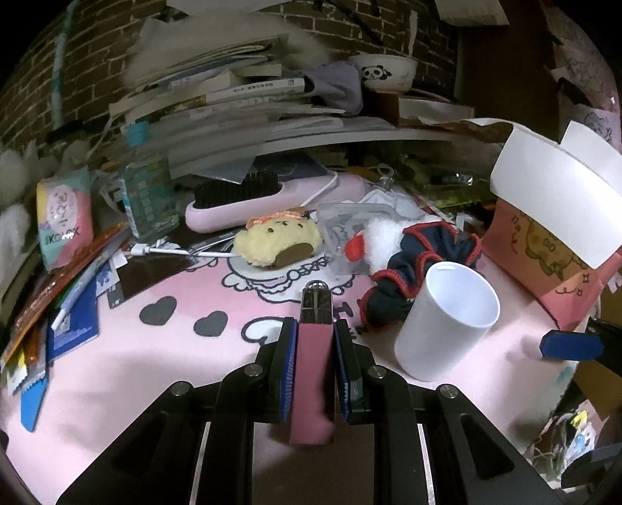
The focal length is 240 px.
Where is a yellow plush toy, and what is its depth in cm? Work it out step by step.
Position in the image: (275, 241)
Edge pixels: (270, 216), (284, 266)
Size in the image = sqrt((284 - 270)^2 + (266 - 216)^2) = 52 px
Actual size: about 3.8 cm
Distance from the camera = focal length * actual size / size in the image = 240 * 3.8 / 52 = 17.5 cm
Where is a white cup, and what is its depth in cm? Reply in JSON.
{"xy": [446, 335], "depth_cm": 8.4}
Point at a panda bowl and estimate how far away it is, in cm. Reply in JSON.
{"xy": [385, 72], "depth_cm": 24.7}
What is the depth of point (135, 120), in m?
0.21
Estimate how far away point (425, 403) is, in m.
0.07
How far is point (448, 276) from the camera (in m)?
0.10
